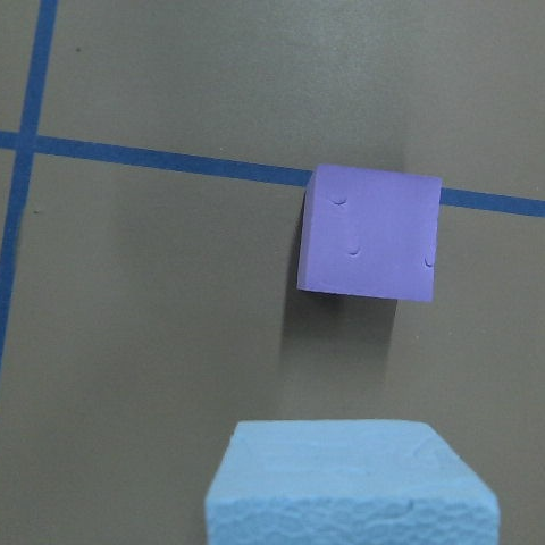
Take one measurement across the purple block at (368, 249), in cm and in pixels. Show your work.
Real size: about 6.0 cm
Opposite edges: (364, 296), (376, 170)
Size in the image = sqrt((376 - 364)^2 + (296 - 170)^2) = 127 px
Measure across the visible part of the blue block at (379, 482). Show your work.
Real size: about 5.8 cm
Opposite edges: (212, 482), (481, 482)
Size in the image = 481 - 212 = 269 px
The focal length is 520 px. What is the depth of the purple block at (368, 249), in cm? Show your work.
Depth = focal length * real size / size in the image = 520 * 6.0 / 127 = 24.6 cm
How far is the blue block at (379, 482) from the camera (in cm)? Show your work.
Depth = focal length * real size / size in the image = 520 * 5.8 / 269 = 11.2 cm
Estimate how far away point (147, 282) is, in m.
0.300
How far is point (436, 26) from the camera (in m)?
0.316
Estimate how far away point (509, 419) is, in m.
0.311
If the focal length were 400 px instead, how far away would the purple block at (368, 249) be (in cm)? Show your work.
Depth = focal length * real size / size in the image = 400 * 6.0 / 127 = 18.9 cm
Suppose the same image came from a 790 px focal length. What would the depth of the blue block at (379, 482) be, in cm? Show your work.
Depth = focal length * real size / size in the image = 790 * 5.8 / 269 = 17.0 cm
